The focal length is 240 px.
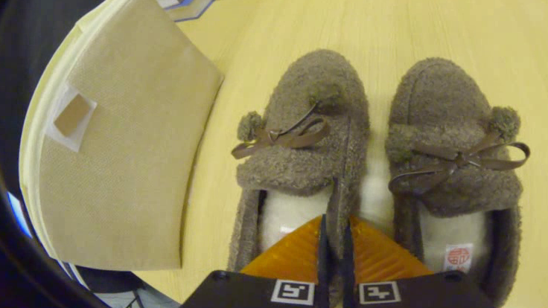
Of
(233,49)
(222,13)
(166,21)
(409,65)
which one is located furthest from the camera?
(222,13)

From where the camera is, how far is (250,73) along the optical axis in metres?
0.240

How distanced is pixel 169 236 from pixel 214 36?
0.288m

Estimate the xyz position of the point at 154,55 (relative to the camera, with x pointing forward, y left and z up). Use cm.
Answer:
(16.1, 10.4, 8.1)

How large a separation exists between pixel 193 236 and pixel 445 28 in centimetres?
36.0

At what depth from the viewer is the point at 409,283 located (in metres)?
0.064

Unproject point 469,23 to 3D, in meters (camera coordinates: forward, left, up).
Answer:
(0.167, -0.218, 0.171)

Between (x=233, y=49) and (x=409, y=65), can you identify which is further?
(x=233, y=49)

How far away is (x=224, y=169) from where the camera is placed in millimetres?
210

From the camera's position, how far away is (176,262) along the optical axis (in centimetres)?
20.0

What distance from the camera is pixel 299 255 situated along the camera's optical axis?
0.106 meters

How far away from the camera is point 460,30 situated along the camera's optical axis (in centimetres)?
17.0

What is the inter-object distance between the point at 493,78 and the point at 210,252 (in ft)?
1.049

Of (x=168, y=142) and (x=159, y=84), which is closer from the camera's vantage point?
(x=159, y=84)

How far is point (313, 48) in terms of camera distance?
0.739 feet

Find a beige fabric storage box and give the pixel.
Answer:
(123,140)

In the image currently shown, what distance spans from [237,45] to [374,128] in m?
0.206

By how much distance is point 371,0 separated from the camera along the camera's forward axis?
227 millimetres
